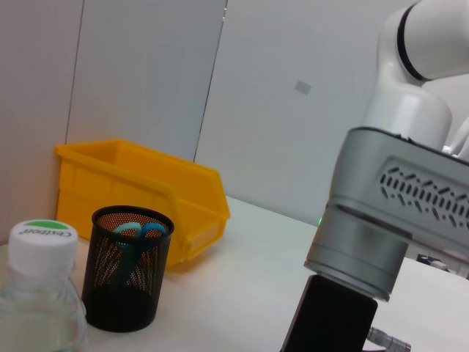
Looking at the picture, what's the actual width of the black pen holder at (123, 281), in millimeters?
Around 76mm
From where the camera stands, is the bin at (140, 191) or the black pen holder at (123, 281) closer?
The black pen holder
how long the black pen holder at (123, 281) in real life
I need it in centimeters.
Around 13.0cm
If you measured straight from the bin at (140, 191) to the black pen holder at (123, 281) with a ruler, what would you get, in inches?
Around 5.9in
